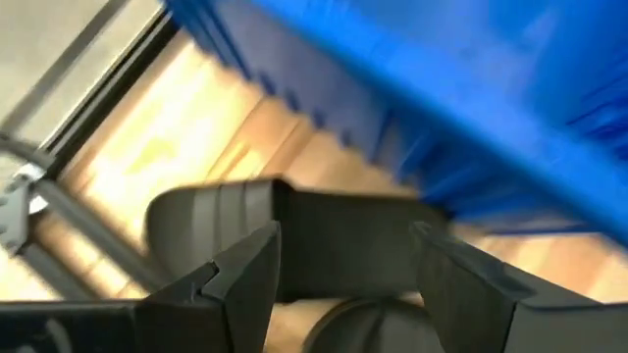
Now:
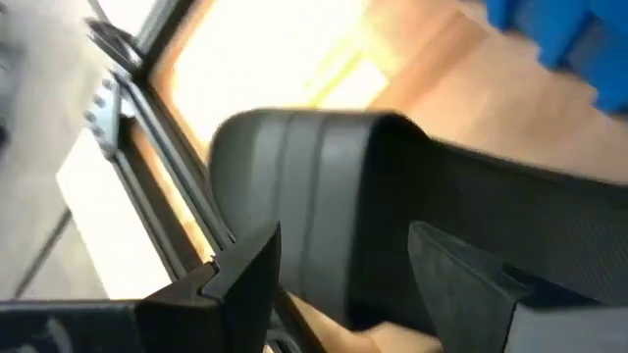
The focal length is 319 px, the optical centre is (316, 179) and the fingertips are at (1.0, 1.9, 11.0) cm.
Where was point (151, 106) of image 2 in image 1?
[66, 196]
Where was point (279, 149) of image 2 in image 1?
[212, 207]
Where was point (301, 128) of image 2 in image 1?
[229, 191]
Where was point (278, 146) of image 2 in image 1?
[211, 206]
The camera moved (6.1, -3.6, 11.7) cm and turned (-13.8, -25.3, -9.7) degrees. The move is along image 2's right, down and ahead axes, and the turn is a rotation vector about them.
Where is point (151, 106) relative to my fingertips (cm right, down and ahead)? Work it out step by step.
Match in image 1: (66, 196)
Lens distortion: small
With the camera's turn undone = (66, 196) rotated by (13.8, 25.3, 9.7) degrees = (246, 97)
Parallax in x = 246 − 151 = 95 px
Pixels from centre = 246 − 316 = -70 px
Depth = (focal length × move right − pixels from centre × move ahead) ÷ parallax = (319 × 6.1 − (-70) × 11.7) ÷ 95 = (1945.9 − (-819)) ÷ 95 = 2764.9 ÷ 95 = 29.1 cm
Right of the camera ≈ -15.2 cm
Down from the camera ≈ -6.8 cm
From the fingertips = (right, down, depth) − fingertips = (-15.2, -6.8, 29.1) − (1.0, 1.9, 11.0) = (-16.2, -8.7, 18.1) cm
Would the fingertips close on that exact spot? no
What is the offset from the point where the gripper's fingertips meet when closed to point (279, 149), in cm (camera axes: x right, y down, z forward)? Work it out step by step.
Match in image 1: (212, 207)
Lens distortion: small
With the camera's turn undone = (212, 207) rotated by (13.8, 25.3, 9.7) degrees = (360, 124)
Parallax in x = 360 − 279 = 81 px
Pixels from centre = 360 − 316 = 44 px
Depth = (focal length × move right − pixels from centre × move ahead) ÷ parallax = (319 × 6.1 − 44 × 11.7) ÷ 81 = (1945.9 − 514.8) ÷ 81 = 1431.1 ÷ 81 = 17.7 cm
Right of the camera = (x − centre x) × depth ÷ focal length = (279 − 316) × 17.7 ÷ 319 = -2.1 cm
Down from the camera = (y − centre y) × depth ÷ focal length = (149 − 179) × 17.7 ÷ 319 = -1.7 cm
From the fingertips = (right, down, depth) − fingertips = (-2.1, -1.7, 17.7) − (1.0, 1.9, 11.0) = (-3.1, -3.6, 6.7) cm
Would the fingertips close on that exact spot? no
